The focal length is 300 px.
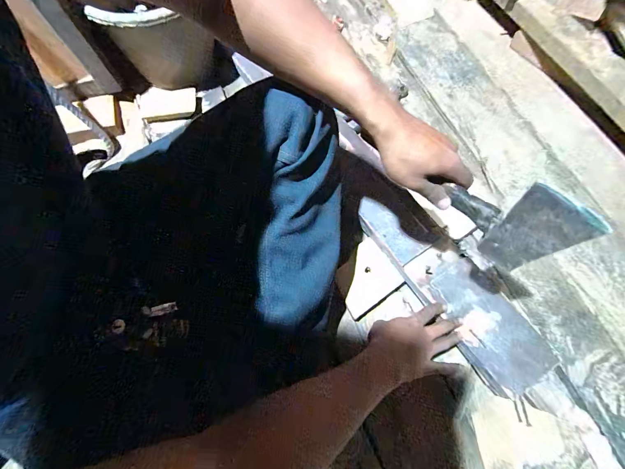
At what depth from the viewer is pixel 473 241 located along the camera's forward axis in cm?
62.1

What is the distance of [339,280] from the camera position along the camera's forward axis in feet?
1.854

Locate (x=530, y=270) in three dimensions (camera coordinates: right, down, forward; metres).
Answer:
(0.434, 0.072, 0.595)

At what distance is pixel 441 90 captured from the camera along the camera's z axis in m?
0.764

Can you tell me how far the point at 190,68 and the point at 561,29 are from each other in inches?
33.51

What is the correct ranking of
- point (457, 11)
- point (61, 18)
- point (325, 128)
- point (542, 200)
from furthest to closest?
1. point (457, 11)
2. point (61, 18)
3. point (325, 128)
4. point (542, 200)

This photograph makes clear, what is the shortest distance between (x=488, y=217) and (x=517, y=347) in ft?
0.822

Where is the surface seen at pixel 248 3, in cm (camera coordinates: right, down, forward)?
(-6.1, -21.9, 28.4)

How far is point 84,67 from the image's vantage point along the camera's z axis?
0.633 metres

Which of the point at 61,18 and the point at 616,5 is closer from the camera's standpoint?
the point at 61,18

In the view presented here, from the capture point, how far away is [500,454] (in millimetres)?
494

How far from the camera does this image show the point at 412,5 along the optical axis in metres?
0.855

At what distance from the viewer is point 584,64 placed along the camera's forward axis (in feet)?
2.158

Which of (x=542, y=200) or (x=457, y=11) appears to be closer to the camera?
(x=542, y=200)

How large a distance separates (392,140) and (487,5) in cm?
80.4

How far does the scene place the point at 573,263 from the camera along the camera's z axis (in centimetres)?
60.3

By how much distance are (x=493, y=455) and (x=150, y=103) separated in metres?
1.014

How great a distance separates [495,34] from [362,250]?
717 mm

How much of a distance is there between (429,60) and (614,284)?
65.4 cm

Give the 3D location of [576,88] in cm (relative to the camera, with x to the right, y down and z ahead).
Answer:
(60.2, -33.2, 68.1)

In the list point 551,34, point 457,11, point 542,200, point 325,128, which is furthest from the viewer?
point 457,11

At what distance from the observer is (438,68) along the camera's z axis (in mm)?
778

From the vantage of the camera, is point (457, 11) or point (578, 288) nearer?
point (578, 288)
